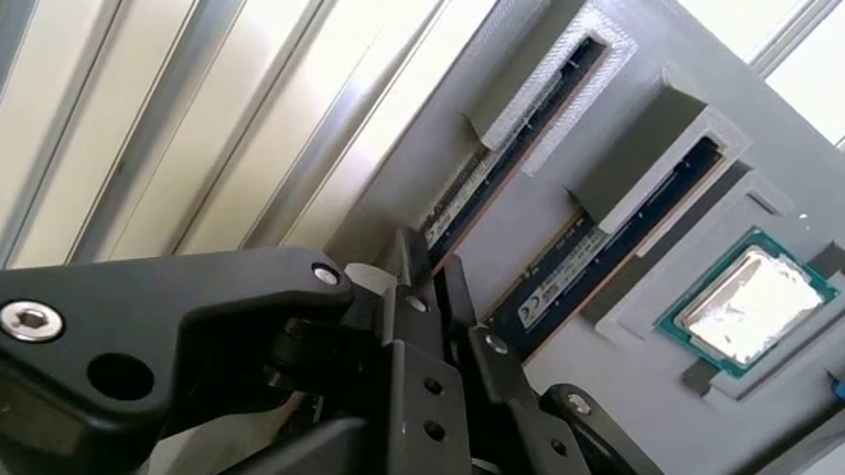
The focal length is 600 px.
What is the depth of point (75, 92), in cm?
15.1
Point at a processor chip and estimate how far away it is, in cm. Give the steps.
Position in the image: (755, 296)
Opposite edges: (699, 353), (796, 260)
Size in pixels = √((796 − 699)² + (353 − 260)²) = 134 px
Physical size ≈ 3.6 cm
Depth = focal length × physical size ÷ size in pixels = 600 × 3.6 ÷ 134 = 16.1 cm
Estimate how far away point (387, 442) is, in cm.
7.6
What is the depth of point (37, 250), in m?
0.172
